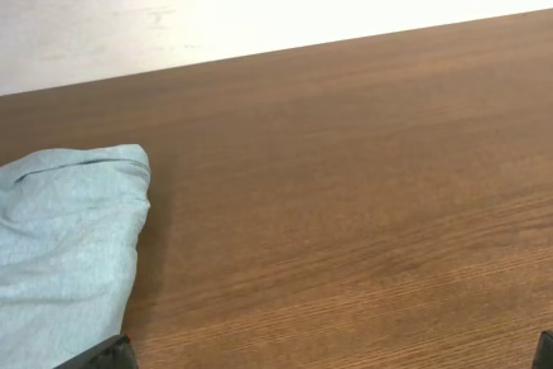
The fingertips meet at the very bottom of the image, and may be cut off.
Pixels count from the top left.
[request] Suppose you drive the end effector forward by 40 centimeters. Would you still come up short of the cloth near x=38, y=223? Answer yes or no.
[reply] No
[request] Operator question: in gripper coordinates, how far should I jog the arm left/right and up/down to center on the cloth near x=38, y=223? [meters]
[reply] Left by 0.224 meters, down by 0.070 meters
